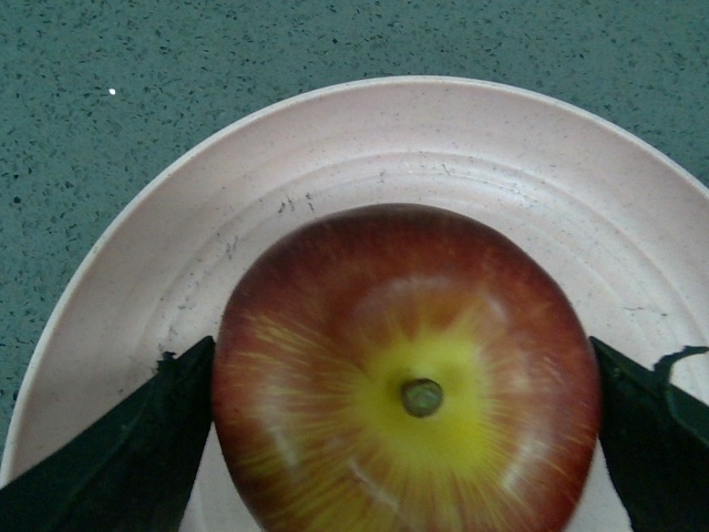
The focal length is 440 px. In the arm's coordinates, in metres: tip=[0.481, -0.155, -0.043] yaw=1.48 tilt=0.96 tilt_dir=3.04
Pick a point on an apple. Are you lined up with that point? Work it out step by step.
Apple: at (410, 378)
Where the gripper would land if lowered vertically: (398, 352)
Offset right in the image ≈ -0.002 m
Offset up in the image ≈ -0.011 m
Image right, in the arm's axes = (cos(yaw), sin(yaw)) = (cos(1.48), sin(1.48)) = (0.091, 0.996)
Image up, in the arm's axes = (-sin(yaw), cos(yaw)) = (-0.996, 0.091)
Move = offset right × image right + offset up × image up = -0.002 × (0.091, 0.996) + (-0.011) × (-0.996, 0.091) = (0.011, -0.003) m
Goal = tip + move = (0.481, -0.155) + (0.011, -0.003) = (0.492, -0.158) m
Distance to move = √(0.011² + (-0.003)²) = 0.011 m
Lined up (within 0.02 m)? 0.011 < 0.02, so yes
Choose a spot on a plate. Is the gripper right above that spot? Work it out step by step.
Plate: at (443, 133)
Where the gripper would land if lowered vertically: (398, 352)
Offset right in the image ≈ 0.021 m
Offset up in the image ≈ 0.081 m
Image right, in the arm's axes = (cos(yaw), sin(yaw)) = (cos(1.48), sin(1.48)) = (0.091, 0.996)
Image up, in the arm's axes = (-sin(yaw), cos(yaw)) = (-0.996, 0.091)
Move = offset right × image right + offset up × image up = 0.021 × (0.091, 0.996) + 0.081 × (-0.996, 0.091) = (-0.079, 0.028) m
Goal = tip + move = (0.481, -0.155) + (-0.079, 0.028) = (0.402, -0.127) m
Distance to move = √((-0.079)² + 0.028²) = 0.084 m
Lined up (within 0.02 m)? 0.084 ≥ 0.02, so no
